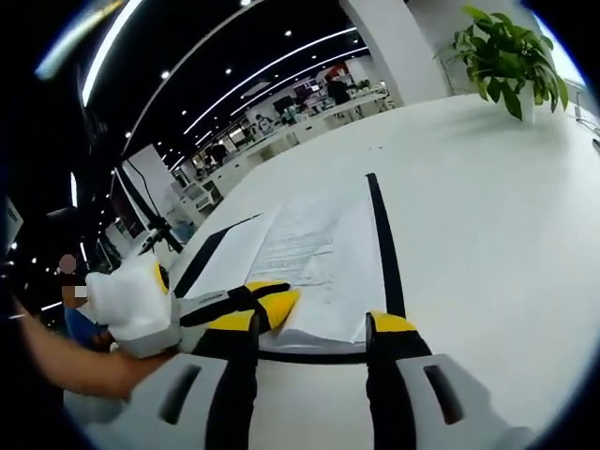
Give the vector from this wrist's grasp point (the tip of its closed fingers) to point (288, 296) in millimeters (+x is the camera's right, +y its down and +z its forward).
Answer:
(-24, 5, 63)

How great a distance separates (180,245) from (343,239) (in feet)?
2.378

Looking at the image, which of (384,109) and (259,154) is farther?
(384,109)

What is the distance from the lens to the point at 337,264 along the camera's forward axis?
20.7cm

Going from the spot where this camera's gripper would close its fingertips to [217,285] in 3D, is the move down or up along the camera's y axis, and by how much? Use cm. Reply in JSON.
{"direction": "down", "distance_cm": 3.2}

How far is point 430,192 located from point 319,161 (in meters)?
0.406

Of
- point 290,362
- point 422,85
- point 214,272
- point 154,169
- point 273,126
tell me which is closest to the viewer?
point 290,362

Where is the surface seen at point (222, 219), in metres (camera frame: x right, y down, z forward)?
(-0.282, -0.033, 0.610)

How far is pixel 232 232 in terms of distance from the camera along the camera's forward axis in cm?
46.0

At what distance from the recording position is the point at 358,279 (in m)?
0.178

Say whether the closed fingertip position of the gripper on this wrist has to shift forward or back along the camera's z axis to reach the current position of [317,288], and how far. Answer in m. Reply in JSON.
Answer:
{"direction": "forward", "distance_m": 0.069}

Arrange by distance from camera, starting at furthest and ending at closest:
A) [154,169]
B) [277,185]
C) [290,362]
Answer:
[154,169], [277,185], [290,362]

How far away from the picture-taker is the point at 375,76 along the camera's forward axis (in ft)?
14.438

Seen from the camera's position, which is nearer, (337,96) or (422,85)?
(422,85)

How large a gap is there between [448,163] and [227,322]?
368 mm

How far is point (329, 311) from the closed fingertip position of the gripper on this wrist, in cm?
4.4

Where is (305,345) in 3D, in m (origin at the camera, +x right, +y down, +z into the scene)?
(-0.003, 0.098, 0.148)

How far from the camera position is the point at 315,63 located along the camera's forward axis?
178.17 inches

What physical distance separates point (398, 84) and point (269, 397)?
283.0 centimetres

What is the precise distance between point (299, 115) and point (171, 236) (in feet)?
10.319

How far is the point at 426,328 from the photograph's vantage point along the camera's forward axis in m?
0.120

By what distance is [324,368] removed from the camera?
5.32 inches

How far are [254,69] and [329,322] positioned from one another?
216.98 inches

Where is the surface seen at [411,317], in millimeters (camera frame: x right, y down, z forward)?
(84, 71, 135)

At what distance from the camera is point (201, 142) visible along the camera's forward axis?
502.9 cm

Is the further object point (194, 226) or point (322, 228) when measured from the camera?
point (194, 226)

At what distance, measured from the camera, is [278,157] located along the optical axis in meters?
1.019
